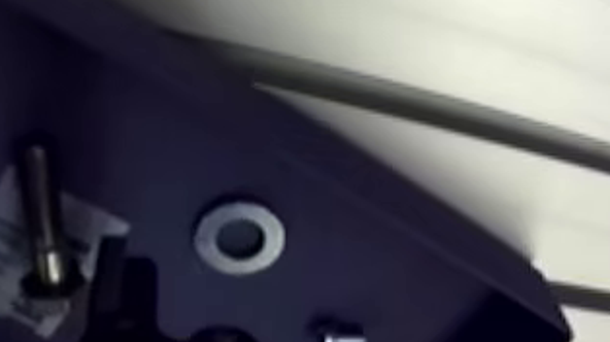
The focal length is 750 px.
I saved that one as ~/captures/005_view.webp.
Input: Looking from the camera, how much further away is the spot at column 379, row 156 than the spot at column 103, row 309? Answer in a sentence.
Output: I'd say 0.063 metres.
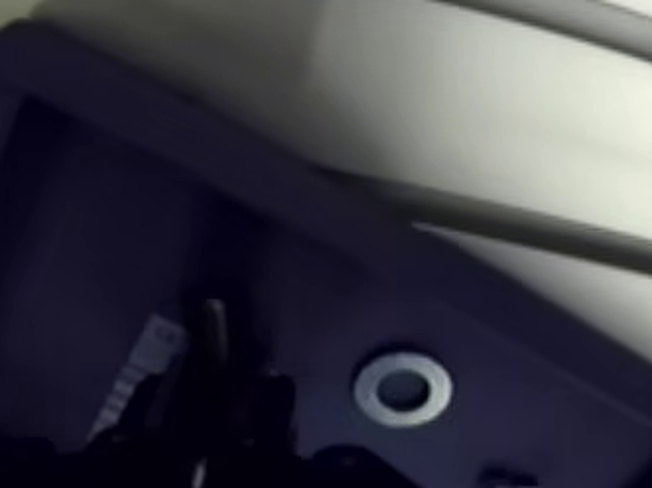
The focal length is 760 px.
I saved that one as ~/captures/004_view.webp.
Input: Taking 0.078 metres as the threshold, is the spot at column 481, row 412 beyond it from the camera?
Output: Yes
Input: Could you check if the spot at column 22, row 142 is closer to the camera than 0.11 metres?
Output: No
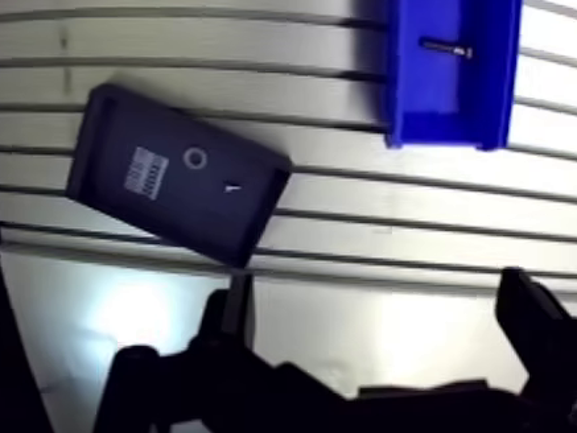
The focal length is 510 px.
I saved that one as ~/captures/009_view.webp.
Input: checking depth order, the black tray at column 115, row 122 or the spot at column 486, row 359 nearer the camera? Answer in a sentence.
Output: The nearer one is the black tray at column 115, row 122.
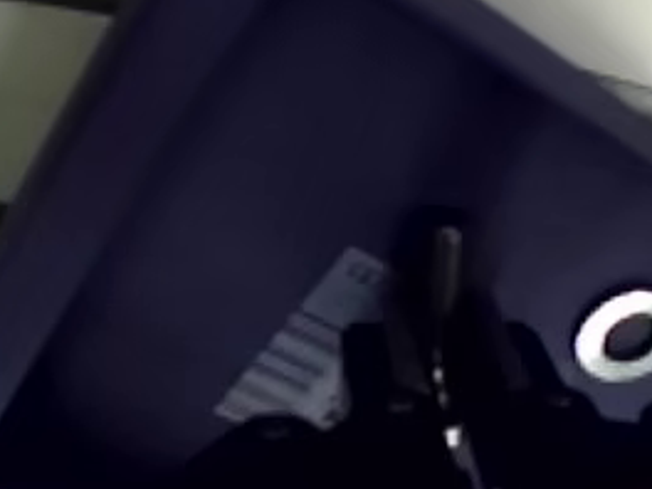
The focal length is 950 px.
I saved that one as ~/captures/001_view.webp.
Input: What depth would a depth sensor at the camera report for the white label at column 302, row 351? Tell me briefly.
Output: Depth: 0.188 metres.
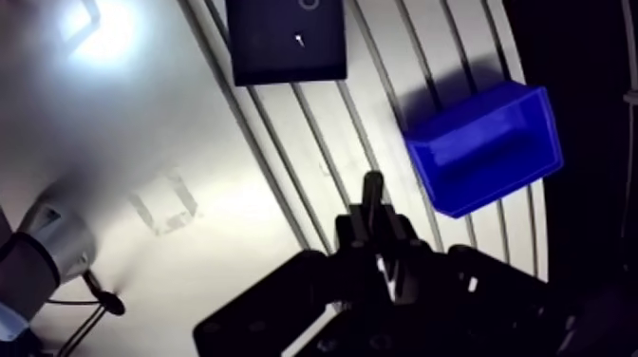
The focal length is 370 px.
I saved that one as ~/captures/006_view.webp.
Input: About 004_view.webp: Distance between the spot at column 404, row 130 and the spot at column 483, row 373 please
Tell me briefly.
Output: Best guess: 0.064 metres.
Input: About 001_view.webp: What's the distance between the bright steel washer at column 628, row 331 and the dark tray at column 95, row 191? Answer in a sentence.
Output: My estimate is 0.112 metres.
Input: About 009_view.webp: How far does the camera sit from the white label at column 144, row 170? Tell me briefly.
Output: Roughly 0.508 metres.
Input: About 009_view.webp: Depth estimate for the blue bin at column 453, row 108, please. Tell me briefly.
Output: 0.463 metres or so.
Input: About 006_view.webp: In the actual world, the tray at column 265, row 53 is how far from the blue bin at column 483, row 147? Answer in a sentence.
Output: The distance is about 0.292 metres.
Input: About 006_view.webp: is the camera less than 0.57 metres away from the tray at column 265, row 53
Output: Yes
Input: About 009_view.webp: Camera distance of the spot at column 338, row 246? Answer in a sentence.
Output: I'd estimate 0.544 metres.
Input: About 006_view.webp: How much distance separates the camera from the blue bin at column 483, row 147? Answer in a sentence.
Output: The camera is 0.423 metres from the blue bin at column 483, row 147.
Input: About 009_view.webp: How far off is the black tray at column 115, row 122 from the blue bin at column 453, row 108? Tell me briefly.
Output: approx 0.334 metres
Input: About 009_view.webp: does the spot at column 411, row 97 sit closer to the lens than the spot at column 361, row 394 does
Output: Yes
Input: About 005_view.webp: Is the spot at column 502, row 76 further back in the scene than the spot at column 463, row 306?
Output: No
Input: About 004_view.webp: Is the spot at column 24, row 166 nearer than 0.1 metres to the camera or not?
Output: No
